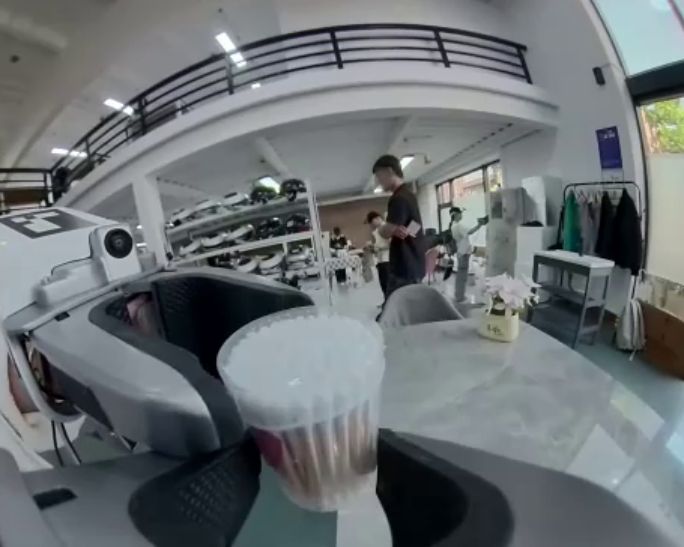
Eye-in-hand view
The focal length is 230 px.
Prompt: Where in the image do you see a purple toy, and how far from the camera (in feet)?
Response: I don't see the purple toy anywhere in the frame.

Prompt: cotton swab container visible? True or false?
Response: true

